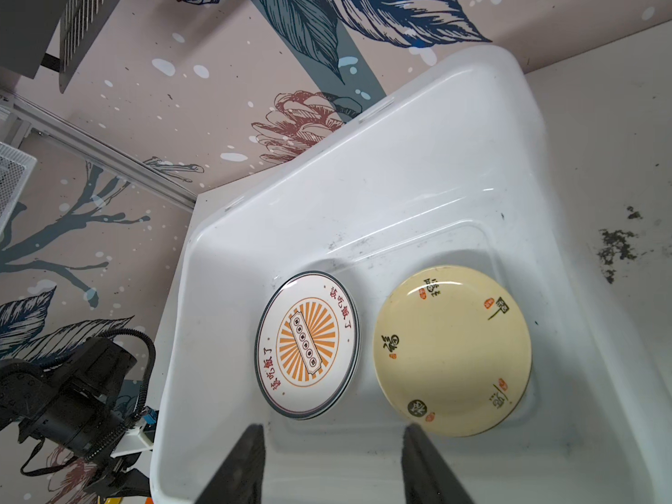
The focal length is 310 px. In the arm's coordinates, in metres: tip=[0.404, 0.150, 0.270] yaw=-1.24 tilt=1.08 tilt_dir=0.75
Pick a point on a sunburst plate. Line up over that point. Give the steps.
Sunburst plate: pixel (306, 344)
Spot straight below the gripper: (500, 431)
Offset right in the image ≈ -0.214 m
Offset up in the image ≈ 0.101 m
Image right, in the arm's axes = (cos(yaw), sin(yaw)) = (cos(-1.24), sin(-1.24)) = (0.325, -0.946)
Image up, in the arm's axes = (-sin(yaw), cos(yaw)) = (0.946, 0.325)
Move = offset right · image right + offset up · image up = -0.214 · (0.325, -0.946) + 0.101 · (0.946, 0.325) = (0.026, 0.235) m
New position = tip + move = (0.404, 0.150) + (0.026, 0.235) = (0.430, 0.385) m
Length of the move = √(0.026² + 0.235²) = 0.236 m
Already lined up (within 0.02 m)? 0.236 ≥ 0.02, so no
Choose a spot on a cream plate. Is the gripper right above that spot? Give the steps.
Cream plate: pixel (452, 349)
Spot straight below the gripper: (500, 431)
Offset right in the image ≈ -0.025 m
Offset up in the image ≈ 0.069 m
Image right, in the arm's axes = (cos(yaw), sin(yaw)) = (cos(-1.24), sin(-1.24)) = (0.325, -0.946)
Image up, in the arm's axes = (-sin(yaw), cos(yaw)) = (0.946, 0.325)
Move = offset right · image right + offset up · image up = -0.025 · (0.325, -0.946) + 0.069 · (0.946, 0.325) = (0.057, 0.046) m
New position = tip + move = (0.404, 0.150) + (0.057, 0.046) = (0.461, 0.196) m
Length of the move = √(0.057² + 0.046²) = 0.073 m
Lined up (within 0.02 m)? 0.073 ≥ 0.02, so no
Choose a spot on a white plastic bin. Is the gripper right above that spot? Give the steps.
White plastic bin: pixel (369, 184)
Spot straight below the gripper: (500, 431)
Offset right in the image ≈ -0.063 m
Offset up in the image ≈ 0.235 m
Image right, in the arm's axes = (cos(yaw), sin(yaw)) = (cos(-1.24), sin(-1.24)) = (0.325, -0.946)
Image up, in the arm's axes = (-sin(yaw), cos(yaw)) = (0.946, 0.325)
Move = offset right · image right + offset up · image up = -0.063 · (0.325, -0.946) + 0.235 · (0.946, 0.325) = (0.202, 0.136) m
New position = tip + move = (0.404, 0.150) + (0.202, 0.136) = (0.606, 0.286) m
Length of the move = √(0.202² + 0.136²) = 0.244 m
Lined up (within 0.02 m)? 0.244 ≥ 0.02, so no
